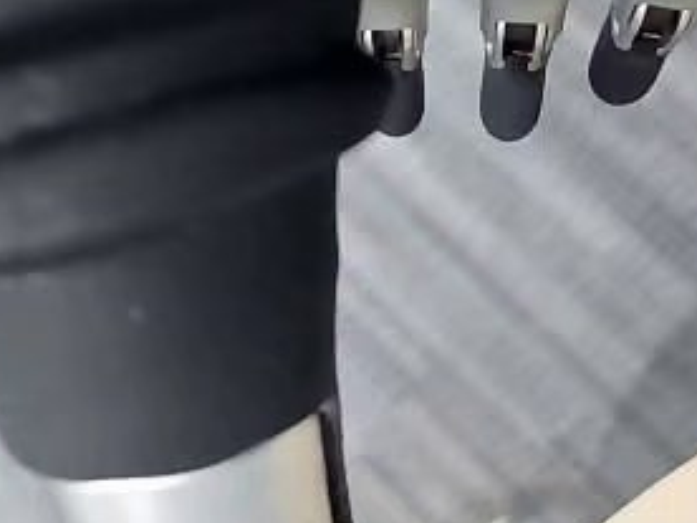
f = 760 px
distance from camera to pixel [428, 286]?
710 mm.
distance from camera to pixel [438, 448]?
729 mm.
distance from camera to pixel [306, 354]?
64 mm.
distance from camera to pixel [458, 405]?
712 mm.
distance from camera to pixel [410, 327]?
727 mm.
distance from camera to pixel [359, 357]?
762 mm.
